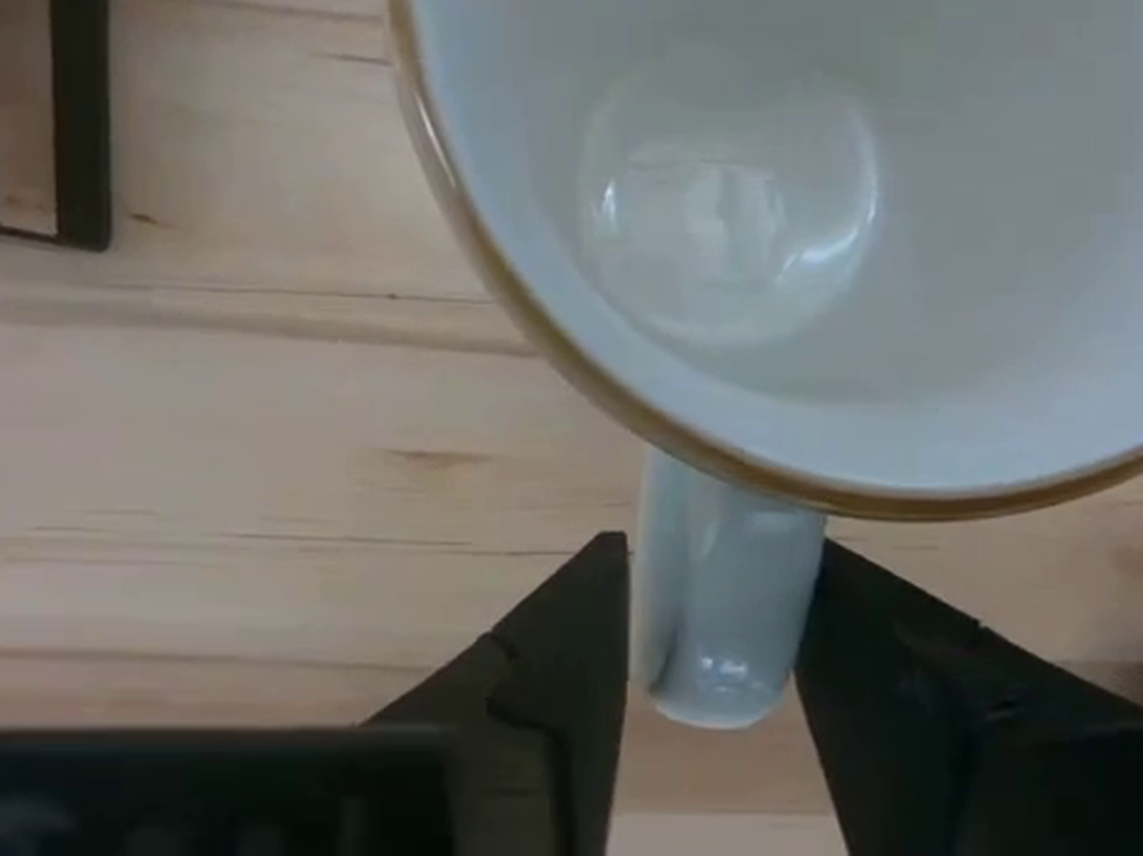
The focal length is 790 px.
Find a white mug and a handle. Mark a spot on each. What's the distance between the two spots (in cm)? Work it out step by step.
White mug: at (1078, 222), depth ≈ 9.2 cm
Handle: at (728, 555), depth ≈ 8.7 cm
Gap across the image ≈ 5.7 cm
Depth gap = 9.2 - 8.7 = 0.5 cm
Distance = sqrt(gap across the image^2 + depth gap^2) = sqrt(5.7^2 + 0.5^2) = 5.7 cm
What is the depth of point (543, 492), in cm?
18.7
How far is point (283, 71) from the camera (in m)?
0.174
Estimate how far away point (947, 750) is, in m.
0.061
